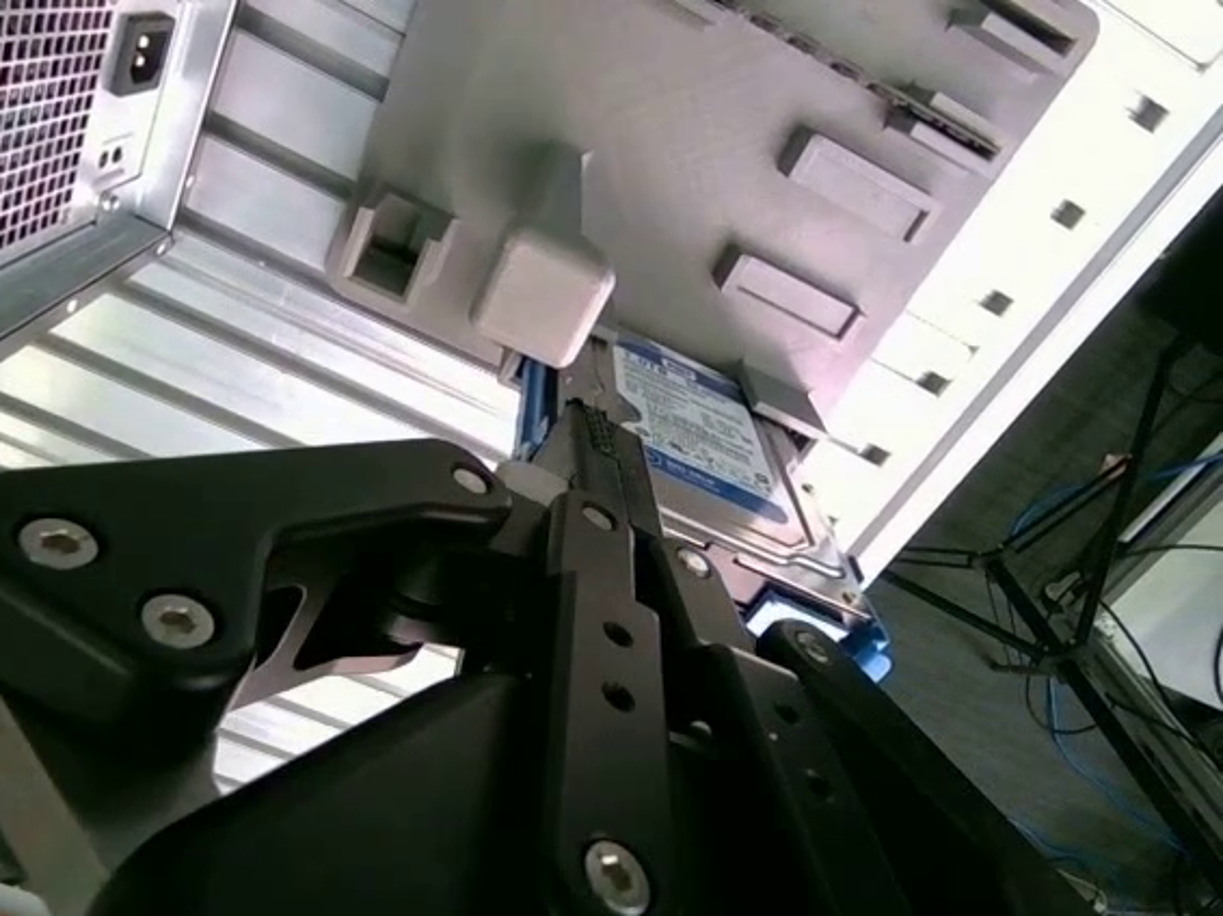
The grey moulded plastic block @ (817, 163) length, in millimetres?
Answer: Estimated 60 mm.
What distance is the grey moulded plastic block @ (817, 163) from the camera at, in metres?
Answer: Roughly 0.306 m.
